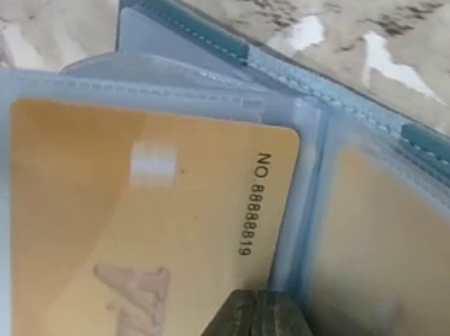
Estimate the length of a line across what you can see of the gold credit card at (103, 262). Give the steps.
Real size ≈ 5.1 cm
Edges: (11, 257), (269, 272)
Size in the image = √((269 − 11)² + (272 − 257)²) = 258 px
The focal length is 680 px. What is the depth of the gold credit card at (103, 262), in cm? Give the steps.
Depth = focal length × real size / size in the image = 680 × 5.1 / 258 = 13.4 cm
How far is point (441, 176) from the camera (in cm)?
11.3
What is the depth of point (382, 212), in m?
0.119
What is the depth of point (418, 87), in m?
0.116
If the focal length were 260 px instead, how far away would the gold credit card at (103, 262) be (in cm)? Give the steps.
Depth = focal length × real size / size in the image = 260 × 5.1 / 258 = 5.1 cm
